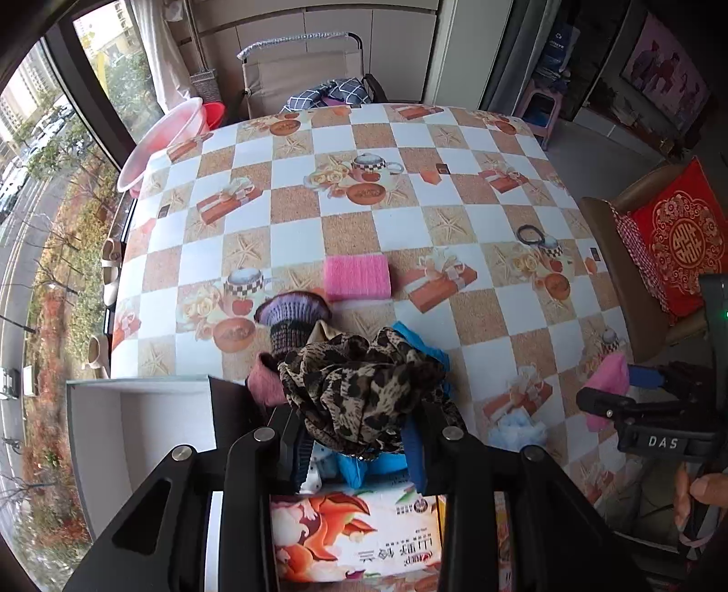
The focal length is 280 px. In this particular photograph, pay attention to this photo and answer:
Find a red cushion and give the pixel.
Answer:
(678, 237)

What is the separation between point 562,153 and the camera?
1.222 m

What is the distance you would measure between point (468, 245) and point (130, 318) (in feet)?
1.525

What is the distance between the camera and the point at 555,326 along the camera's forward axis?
11.82 inches

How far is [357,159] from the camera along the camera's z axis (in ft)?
1.231

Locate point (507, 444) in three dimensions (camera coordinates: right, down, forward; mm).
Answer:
(147, 131, 223)

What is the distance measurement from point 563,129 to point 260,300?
7.799ft

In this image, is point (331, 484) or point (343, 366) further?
point (331, 484)

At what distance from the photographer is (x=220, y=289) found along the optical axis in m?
0.307

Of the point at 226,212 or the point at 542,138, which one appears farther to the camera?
the point at 542,138

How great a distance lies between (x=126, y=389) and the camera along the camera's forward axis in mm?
228

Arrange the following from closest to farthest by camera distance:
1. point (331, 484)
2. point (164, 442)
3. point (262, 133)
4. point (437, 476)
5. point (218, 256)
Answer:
1. point (437, 476)
2. point (331, 484)
3. point (164, 442)
4. point (218, 256)
5. point (262, 133)

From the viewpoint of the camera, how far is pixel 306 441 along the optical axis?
3.31 inches

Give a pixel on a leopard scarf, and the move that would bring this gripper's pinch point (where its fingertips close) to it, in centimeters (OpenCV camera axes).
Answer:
[364,392], offset (0.2, -1.3, -5.9)

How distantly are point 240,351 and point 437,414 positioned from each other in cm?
25.2

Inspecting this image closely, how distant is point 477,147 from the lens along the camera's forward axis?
0.397 m

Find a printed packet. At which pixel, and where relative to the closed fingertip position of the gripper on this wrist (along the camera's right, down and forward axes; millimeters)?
(350, 533), offset (-5, 145, 43)

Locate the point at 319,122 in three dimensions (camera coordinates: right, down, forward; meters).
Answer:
(-0.063, -0.317, 0.391)

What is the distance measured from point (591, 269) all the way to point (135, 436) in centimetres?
69.6

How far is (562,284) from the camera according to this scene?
320 mm

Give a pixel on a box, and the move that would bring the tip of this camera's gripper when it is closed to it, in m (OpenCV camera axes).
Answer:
(136, 419), offset (-0.274, 0.100, 0.116)
